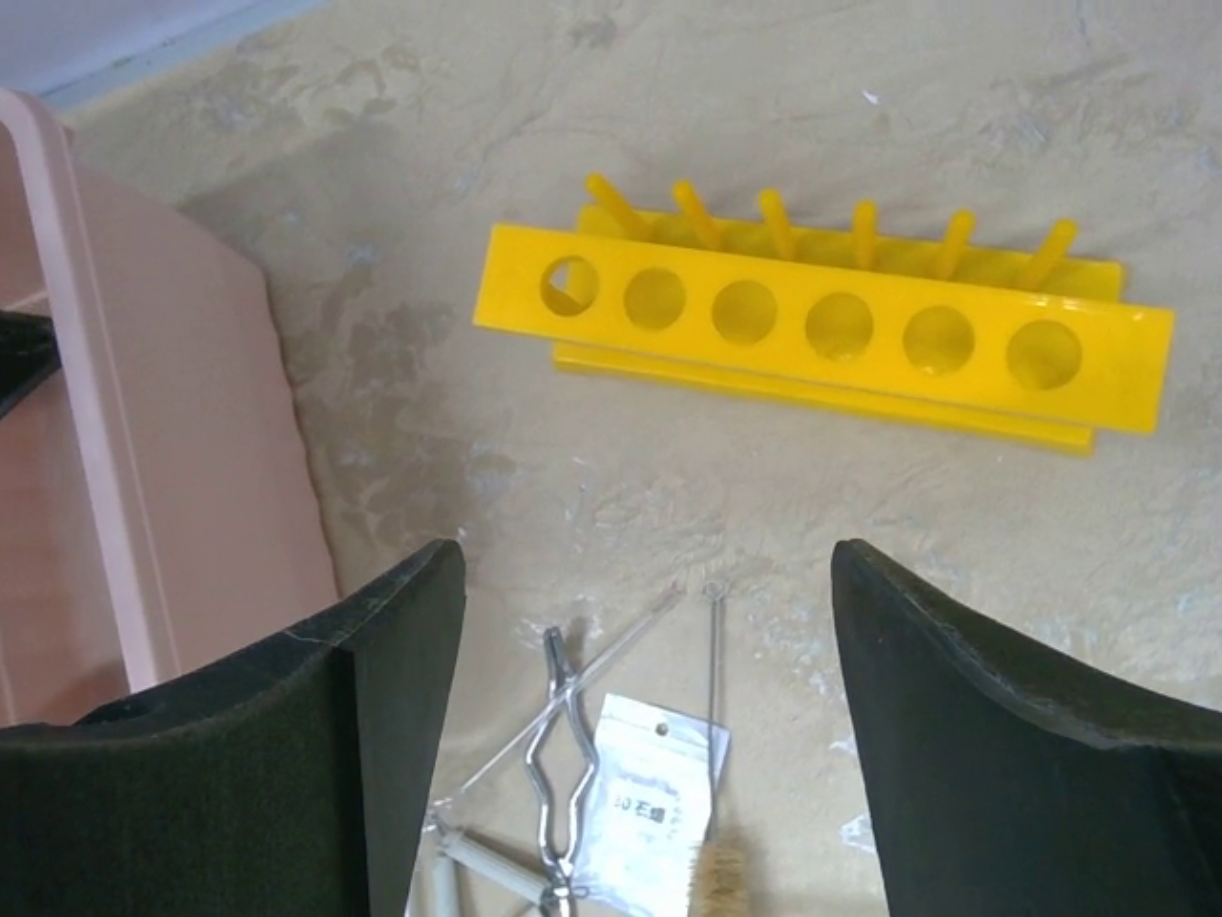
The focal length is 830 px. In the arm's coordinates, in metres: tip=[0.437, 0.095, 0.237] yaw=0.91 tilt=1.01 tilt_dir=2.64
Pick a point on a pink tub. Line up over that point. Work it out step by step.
Pink tub: at (176, 501)
Where the gripper would land: (781, 554)
Error right in the picture ≈ -0.215 m
Error up in the picture ≈ 0.021 m
Picture right, in the arm's axes = (cos(yaw), sin(yaw)) = (cos(0.91), sin(0.91)) = (0.614, 0.790)
Picture up, in the arm's axes = (-sin(yaw), cos(yaw)) = (-0.790, 0.614)
Move = error right × picture right + error up × picture up = -0.215 × (0.614, 0.790) + 0.021 × (-0.790, 0.614) = (-0.149, -0.157) m
New position = tip + move = (0.437, 0.095) + (-0.149, -0.157) = (0.288, -0.062) m
Distance to move = √((-0.149)² + (-0.157)²) = 0.216 m
Lined up to begin with (within 0.02 m)? 0.216 ≥ 0.02, so no
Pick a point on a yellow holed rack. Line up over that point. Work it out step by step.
Yellow holed rack: at (957, 335)
Where the gripper would land: (781, 554)
Error right in the picture ≈ 0.069 m
Error up in the picture ≈ 0.070 m
Picture right, in the arm's axes = (cos(yaw), sin(yaw)) = (cos(0.91), sin(0.91)) = (0.614, 0.790)
Picture up, in the arm's axes = (-sin(yaw), cos(yaw)) = (-0.790, 0.614)
Move = error right × picture right + error up × picture up = 0.069 × (0.614, 0.790) + 0.070 × (-0.790, 0.614) = (-0.013, 0.097) m
New position = tip + move = (0.437, 0.095) + (-0.013, 0.097) = (0.424, 0.192) m
Distance to move = √((-0.013)² + 0.097²) = 0.098 m
Lined up to begin with (within 0.02 m)? 0.098 ≥ 0.02, so no
